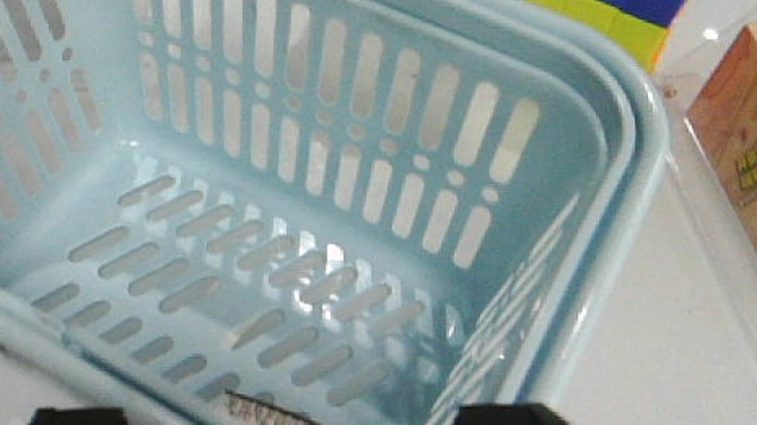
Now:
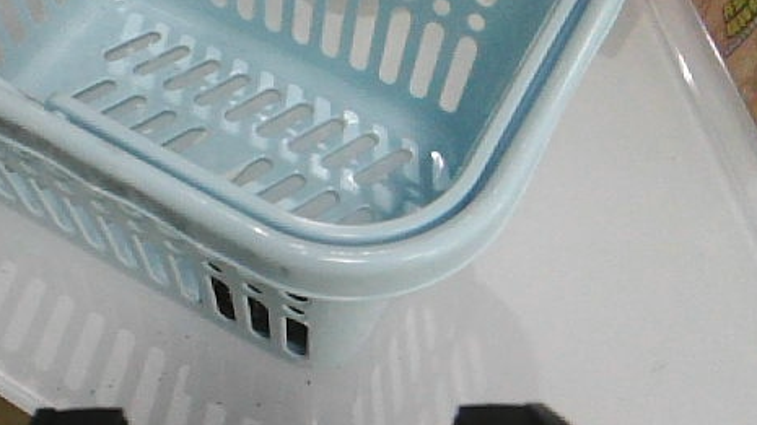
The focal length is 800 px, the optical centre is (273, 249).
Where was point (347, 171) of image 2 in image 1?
[360, 324]
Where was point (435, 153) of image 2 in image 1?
[449, 306]
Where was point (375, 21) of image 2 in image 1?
[388, 183]
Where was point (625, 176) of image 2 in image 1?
[641, 332]
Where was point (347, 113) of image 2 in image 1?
[359, 262]
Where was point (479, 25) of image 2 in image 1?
[493, 198]
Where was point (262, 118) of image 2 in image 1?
[275, 266]
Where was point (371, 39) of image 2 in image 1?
[384, 197]
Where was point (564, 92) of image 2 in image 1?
[584, 329]
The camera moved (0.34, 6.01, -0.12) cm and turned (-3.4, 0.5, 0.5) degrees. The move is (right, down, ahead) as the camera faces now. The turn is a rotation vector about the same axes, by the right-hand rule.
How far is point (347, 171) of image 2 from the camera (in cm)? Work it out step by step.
Same point in image 1: (360, 324)
Lens distortion: small
With the camera's turn undone = (360, 324) rotated by (3.4, -0.5, -0.5) degrees = (353, 276)
Disparity in y = 276 - 171 = 105 px
Pixels from centre = 276 - 249 = 27 px
Depth = (focal length * move down - pixels from centre * move ahead) / disparity = (800 * 6.01 - 27 * (-0.12)) / 105 = (4808 - (-3.24)) / 105 = 4811.24 / 105 = 45.8 cm
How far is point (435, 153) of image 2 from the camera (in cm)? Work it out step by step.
Same point in image 1: (449, 306)
Lens distortion: small
With the camera's turn undone = (449, 306) rotated by (3.4, -0.5, -0.5) degrees = (442, 257)
Disparity in y = 257 - 153 = 104 px
Pixels from centre = 257 - 249 = 8 px
Depth = (focal length * move down - pixels from centre * move ahead) / disparity = (800 * 6.01 - 8 * (-0.12)) / 104 = (4808 - (-0.96)) / 104 = 4808.96 / 104 = 46.2 cm
